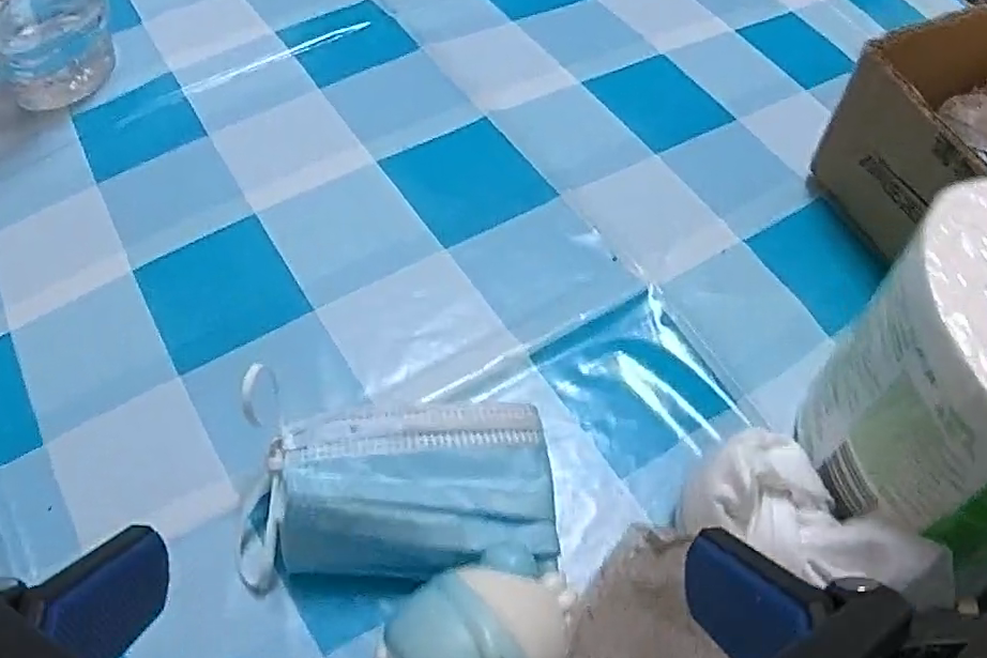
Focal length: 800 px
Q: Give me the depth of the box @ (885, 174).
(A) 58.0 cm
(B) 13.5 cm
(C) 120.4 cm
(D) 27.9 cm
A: D
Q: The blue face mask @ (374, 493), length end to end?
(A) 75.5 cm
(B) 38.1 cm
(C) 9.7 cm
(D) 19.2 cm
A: C
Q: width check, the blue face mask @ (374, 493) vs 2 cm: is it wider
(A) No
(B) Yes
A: B
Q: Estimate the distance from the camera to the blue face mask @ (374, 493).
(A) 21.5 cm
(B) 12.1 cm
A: A
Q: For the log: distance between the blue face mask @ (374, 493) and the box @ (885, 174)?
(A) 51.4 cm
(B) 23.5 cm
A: B
